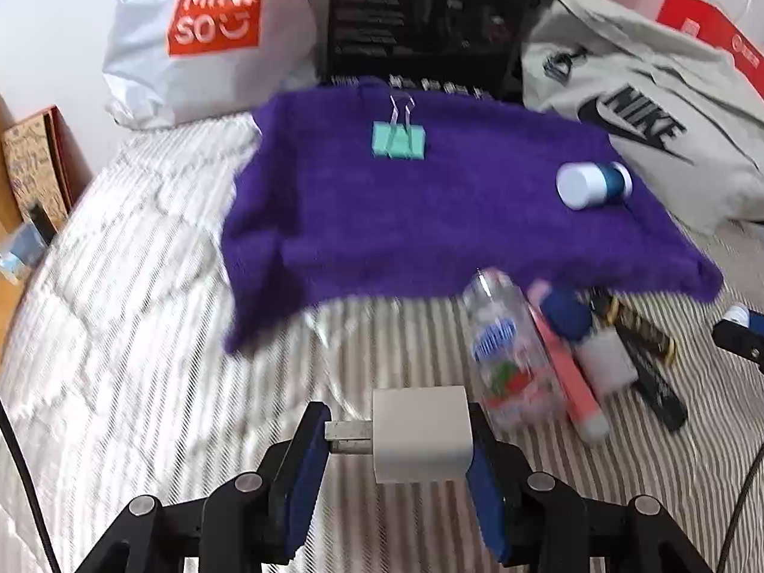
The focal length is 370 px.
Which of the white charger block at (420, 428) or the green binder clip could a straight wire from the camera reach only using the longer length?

the green binder clip

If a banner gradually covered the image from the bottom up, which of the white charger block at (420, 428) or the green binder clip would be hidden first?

the white charger block

